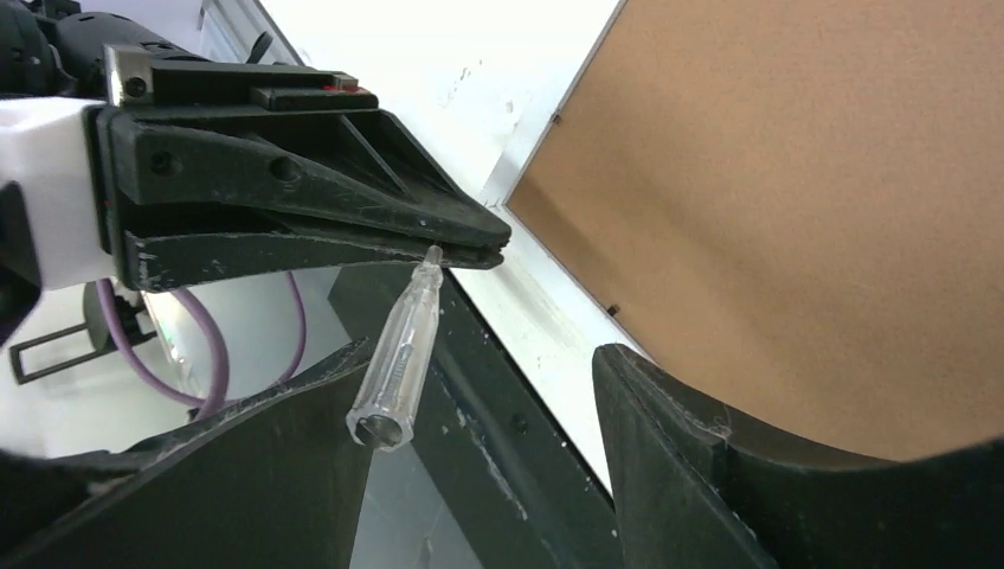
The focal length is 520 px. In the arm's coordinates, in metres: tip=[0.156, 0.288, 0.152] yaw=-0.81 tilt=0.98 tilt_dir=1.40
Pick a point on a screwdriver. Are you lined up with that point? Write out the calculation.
Screwdriver: at (381, 414)
Where the gripper would land if lowered straight down: (487, 346)
Error right in the picture ~ 0.010 m (as if seen from straight overhead; perspective puts the point's pixel left of the landing spot)
Error up in the picture ~ -0.004 m
Picture right, in the arm's axes = (cos(yaw), sin(yaw)) = (cos(-0.81), sin(-0.81)) = (0.689, -0.724)
Picture up, in the arm's axes = (-sin(yaw), cos(yaw)) = (0.724, 0.689)
Move = error right * picture right + error up * picture up = 0.010 * (0.689, -0.724) + (-0.004) * (0.724, 0.689) = (0.004, -0.010) m
Goal = tip + move = (0.156, 0.288) + (0.004, -0.010) = (0.160, 0.278) m
Distance to move = sqrt(0.004**2 + (-0.010)**2) = 0.011 m
Lined up (within 0.02 m)? 0.011 < 0.02, so yes
